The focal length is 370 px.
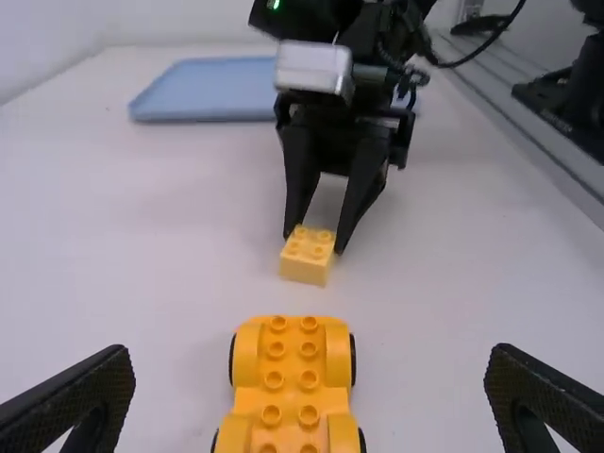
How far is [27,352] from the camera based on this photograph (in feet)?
0.679

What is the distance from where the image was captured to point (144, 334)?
8.51 inches

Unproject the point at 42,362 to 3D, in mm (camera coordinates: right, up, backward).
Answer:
(-148, -73, -201)

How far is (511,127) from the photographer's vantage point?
436 mm

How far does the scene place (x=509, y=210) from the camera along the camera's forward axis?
0.316 meters

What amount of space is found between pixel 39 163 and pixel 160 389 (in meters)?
0.322

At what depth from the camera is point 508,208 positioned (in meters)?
0.318

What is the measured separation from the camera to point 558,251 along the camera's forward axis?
0.900 feet

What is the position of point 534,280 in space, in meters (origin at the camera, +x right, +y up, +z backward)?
(0.154, -0.035, -0.251)

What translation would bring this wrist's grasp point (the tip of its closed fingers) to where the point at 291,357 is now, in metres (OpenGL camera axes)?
(-0.010, -0.028, -0.087)

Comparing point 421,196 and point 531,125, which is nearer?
point 421,196

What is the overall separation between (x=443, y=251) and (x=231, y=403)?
7.08 inches

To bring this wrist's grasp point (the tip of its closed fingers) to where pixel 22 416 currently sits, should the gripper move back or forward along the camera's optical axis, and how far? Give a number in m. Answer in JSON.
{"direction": "back", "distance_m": 0.037}

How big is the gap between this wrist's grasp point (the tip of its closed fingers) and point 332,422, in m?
0.073

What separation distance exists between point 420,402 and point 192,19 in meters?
0.877

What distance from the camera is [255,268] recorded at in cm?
26.0

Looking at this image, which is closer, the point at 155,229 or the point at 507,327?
the point at 507,327

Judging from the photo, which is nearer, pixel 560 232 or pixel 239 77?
pixel 560 232

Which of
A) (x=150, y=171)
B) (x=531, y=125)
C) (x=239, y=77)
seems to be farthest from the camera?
(x=239, y=77)

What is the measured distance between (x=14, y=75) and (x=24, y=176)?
12.87 inches

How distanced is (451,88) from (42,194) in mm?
559

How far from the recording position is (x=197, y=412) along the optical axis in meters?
0.181

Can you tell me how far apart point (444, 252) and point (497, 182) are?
12.9cm

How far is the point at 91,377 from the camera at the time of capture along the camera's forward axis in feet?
0.244

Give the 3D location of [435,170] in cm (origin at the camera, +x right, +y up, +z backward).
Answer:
(12.6, 6.0, -37.0)

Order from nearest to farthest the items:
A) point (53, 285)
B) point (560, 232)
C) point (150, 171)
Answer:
point (53, 285), point (560, 232), point (150, 171)

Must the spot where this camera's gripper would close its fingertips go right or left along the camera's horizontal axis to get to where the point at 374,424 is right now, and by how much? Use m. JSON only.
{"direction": "right", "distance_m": 0.030}
